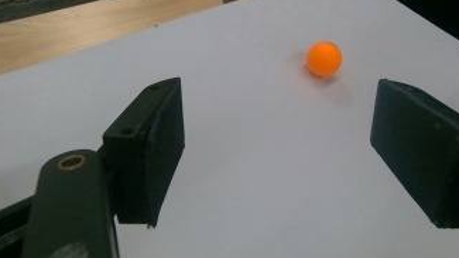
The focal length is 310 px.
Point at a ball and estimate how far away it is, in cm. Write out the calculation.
Position in the image: (325, 58)
Edges: (312, 75), (334, 45)
Span in the image = sqrt((334 - 312)**2 + (75 - 45)**2) = 37 px
Physical span ~ 4.1 cm
Distance from the camera = focal length * physical span / span in the image = 310 * 4.1 / 37 = 34.4 cm
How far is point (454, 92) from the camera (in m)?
0.399
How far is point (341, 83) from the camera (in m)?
0.367
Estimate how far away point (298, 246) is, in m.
0.238
